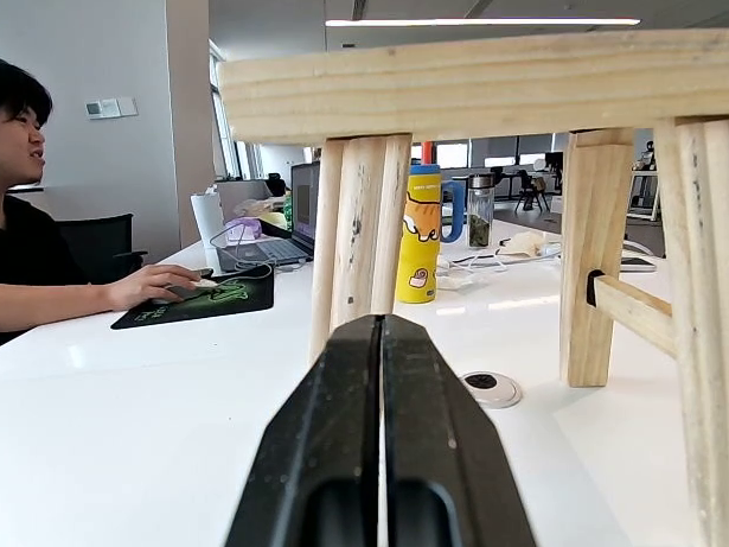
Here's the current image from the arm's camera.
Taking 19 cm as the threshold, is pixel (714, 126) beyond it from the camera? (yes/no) No.
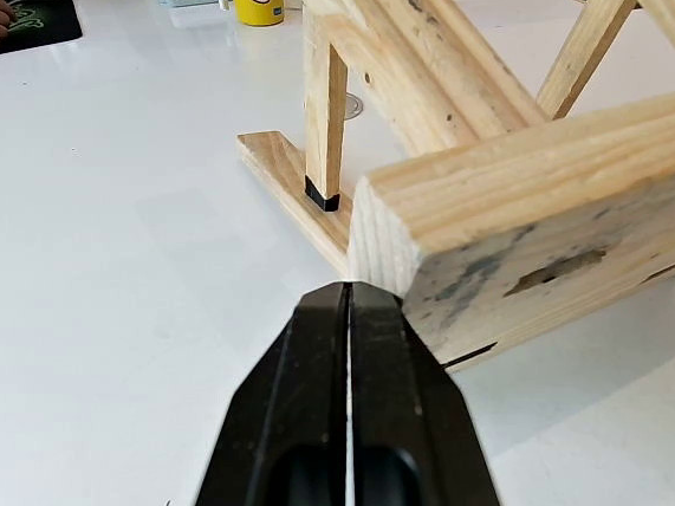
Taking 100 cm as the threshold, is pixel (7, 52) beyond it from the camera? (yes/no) No.
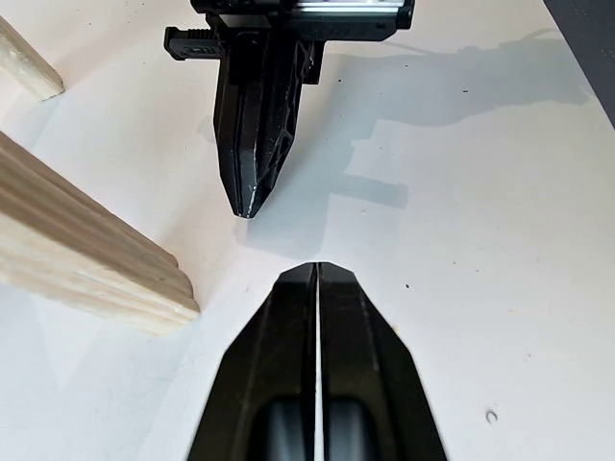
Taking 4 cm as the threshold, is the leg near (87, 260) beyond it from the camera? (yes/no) Yes.
